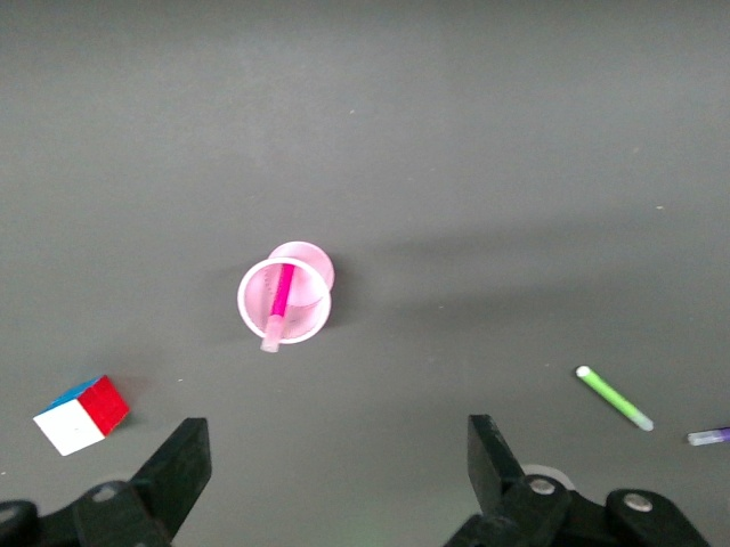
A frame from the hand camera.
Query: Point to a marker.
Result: column 277, row 302
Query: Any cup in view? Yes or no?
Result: Yes.
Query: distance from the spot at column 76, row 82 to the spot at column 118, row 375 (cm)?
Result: 34.9
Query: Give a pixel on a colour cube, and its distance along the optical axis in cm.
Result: column 82, row 415, 51.7 cm
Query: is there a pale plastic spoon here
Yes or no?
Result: No.
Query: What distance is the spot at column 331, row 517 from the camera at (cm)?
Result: 62.9
